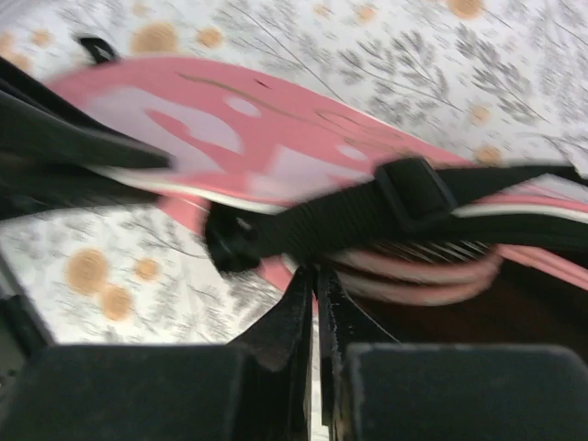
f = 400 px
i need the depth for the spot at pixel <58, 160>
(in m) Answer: I'd estimate 0.116m.
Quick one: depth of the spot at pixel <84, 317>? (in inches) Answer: About 13.7in.
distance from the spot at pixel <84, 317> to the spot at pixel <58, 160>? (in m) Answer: 0.275m
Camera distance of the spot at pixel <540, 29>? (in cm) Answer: 32.9cm.
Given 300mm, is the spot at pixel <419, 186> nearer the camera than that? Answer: Yes
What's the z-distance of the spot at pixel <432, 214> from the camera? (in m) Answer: Its depth is about 0.114m.
